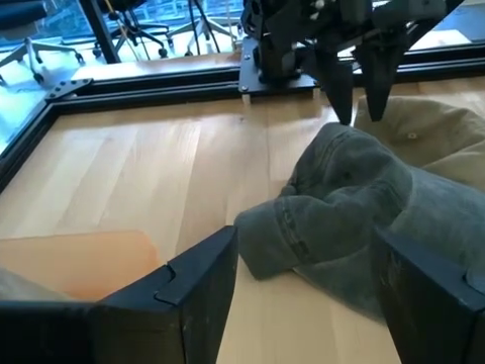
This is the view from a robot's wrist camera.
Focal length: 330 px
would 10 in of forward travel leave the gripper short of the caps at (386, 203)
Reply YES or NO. NO.
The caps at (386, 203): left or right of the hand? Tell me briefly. The caps at (386, 203) lies to the gripper's right.
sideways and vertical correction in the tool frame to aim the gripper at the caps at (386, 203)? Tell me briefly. Go 3.1 in to the right and 1.7 in down.
